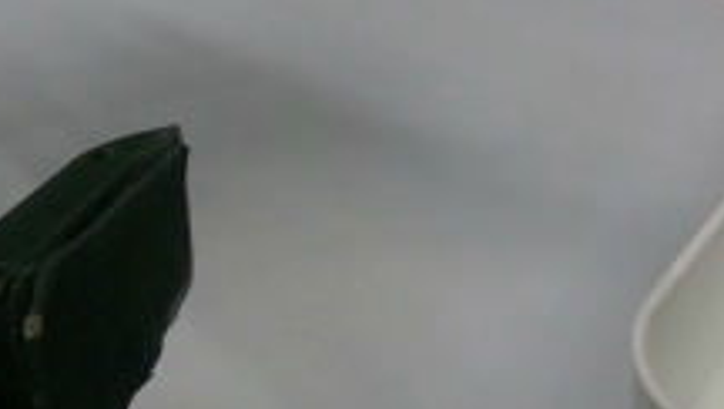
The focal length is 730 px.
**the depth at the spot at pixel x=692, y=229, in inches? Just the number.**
11.5

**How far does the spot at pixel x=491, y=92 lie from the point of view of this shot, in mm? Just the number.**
379

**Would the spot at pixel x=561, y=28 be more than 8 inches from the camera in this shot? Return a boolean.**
True

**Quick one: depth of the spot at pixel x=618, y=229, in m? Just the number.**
0.299

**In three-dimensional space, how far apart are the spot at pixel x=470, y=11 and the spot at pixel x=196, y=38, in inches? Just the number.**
6.9

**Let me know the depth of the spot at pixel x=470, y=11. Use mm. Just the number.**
443

